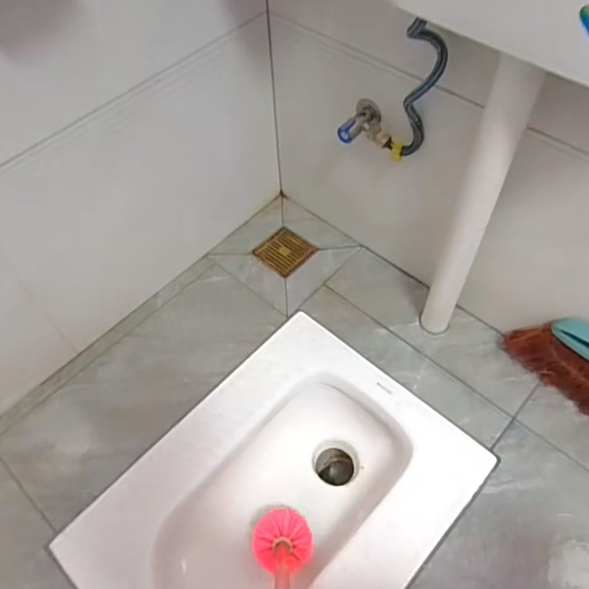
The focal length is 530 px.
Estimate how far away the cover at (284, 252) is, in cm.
108.4
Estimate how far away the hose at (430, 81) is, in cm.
71.6
